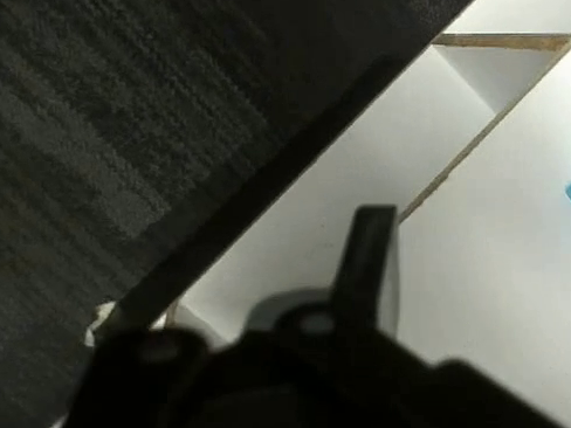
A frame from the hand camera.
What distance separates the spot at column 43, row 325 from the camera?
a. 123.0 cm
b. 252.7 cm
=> a. 123.0 cm
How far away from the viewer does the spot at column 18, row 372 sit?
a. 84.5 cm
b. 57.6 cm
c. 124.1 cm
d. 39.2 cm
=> c. 124.1 cm
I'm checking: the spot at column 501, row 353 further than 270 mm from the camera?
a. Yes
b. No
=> a. Yes
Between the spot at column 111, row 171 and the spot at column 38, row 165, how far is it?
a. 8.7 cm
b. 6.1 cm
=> a. 8.7 cm
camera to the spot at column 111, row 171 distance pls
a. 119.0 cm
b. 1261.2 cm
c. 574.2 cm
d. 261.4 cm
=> a. 119.0 cm
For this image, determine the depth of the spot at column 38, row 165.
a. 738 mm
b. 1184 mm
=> b. 1184 mm
